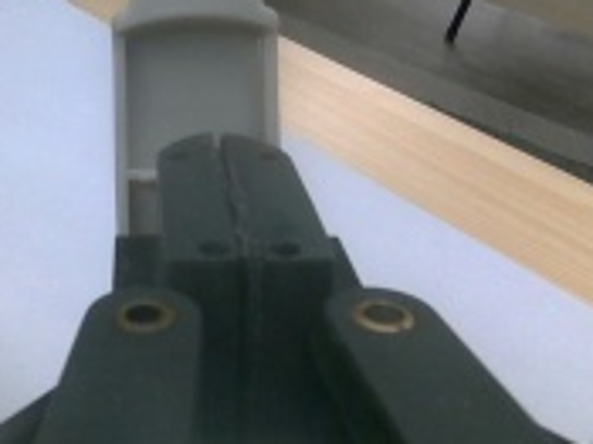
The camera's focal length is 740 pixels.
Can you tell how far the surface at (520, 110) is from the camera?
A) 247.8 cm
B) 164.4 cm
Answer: B)
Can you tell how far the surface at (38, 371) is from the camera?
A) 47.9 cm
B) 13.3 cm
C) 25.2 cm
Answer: C)
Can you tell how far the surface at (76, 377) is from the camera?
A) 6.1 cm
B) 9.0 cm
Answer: A)
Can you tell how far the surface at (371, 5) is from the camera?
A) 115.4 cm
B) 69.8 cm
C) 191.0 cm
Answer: C)
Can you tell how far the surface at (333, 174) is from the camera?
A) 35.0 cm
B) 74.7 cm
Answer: A)
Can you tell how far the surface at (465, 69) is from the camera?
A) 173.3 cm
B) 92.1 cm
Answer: A)
